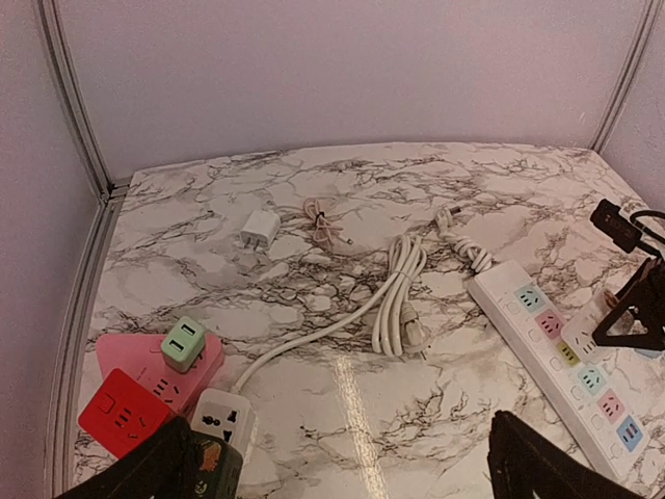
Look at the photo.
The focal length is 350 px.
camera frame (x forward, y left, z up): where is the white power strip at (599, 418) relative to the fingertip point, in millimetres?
(185, -278, -121)

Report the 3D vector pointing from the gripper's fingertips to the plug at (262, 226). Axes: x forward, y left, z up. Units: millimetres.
(353, 100, 92)

